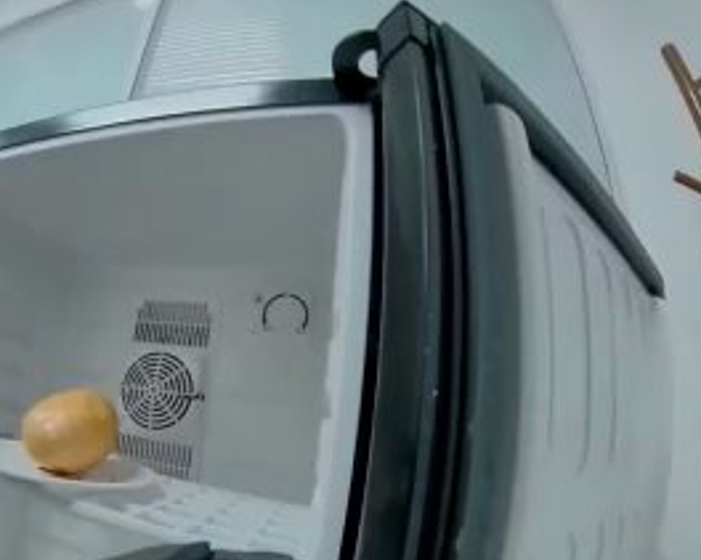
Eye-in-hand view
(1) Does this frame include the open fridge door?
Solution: yes
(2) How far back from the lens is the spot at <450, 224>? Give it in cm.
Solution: 14.8 cm
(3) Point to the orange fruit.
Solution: <67, 433>
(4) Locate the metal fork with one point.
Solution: not found
